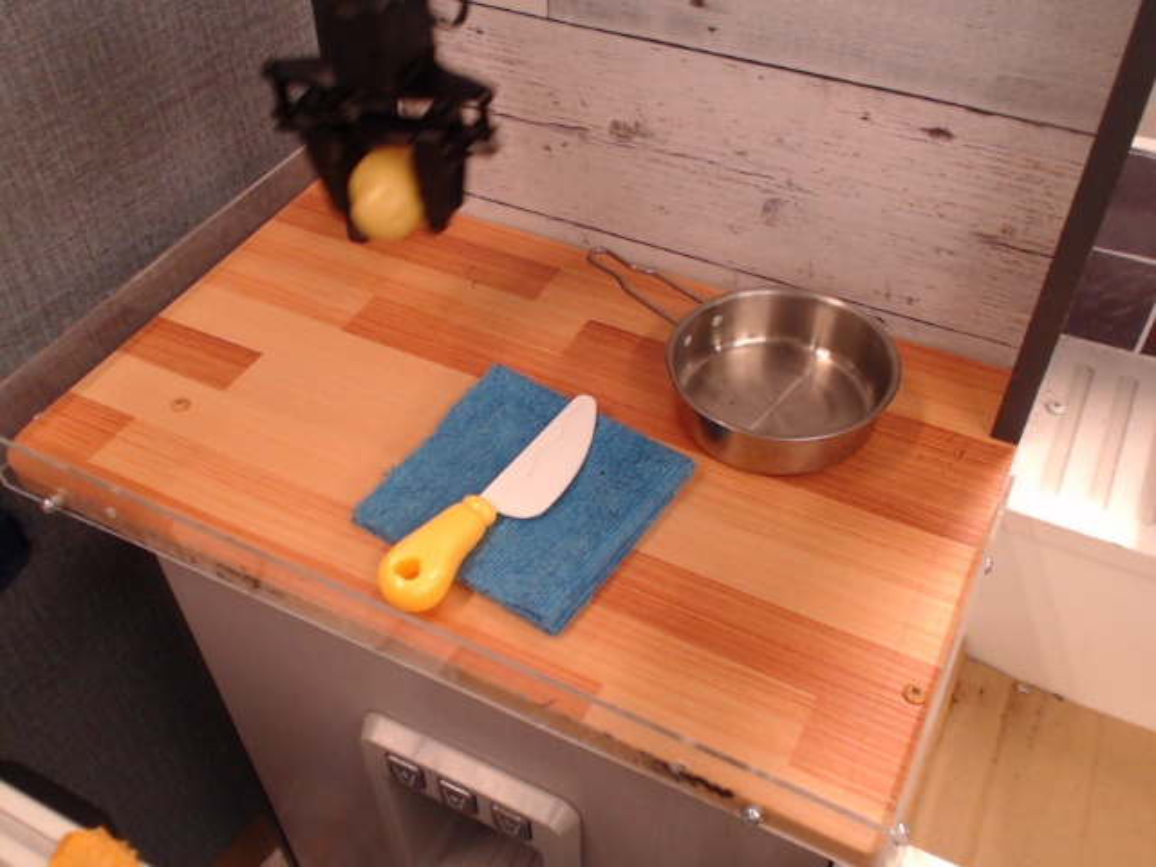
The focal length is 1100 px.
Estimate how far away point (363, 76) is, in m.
0.443
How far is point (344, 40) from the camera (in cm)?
43.3
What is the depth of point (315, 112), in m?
0.465
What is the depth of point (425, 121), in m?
0.463
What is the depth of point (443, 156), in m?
0.455
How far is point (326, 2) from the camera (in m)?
0.414
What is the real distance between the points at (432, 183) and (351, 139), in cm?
4.8
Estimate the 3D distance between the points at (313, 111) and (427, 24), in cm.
6.0
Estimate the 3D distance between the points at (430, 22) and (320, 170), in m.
0.079
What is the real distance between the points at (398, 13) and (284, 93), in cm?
7.2
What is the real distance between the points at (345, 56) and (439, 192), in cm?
6.6
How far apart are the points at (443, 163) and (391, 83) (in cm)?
3.8
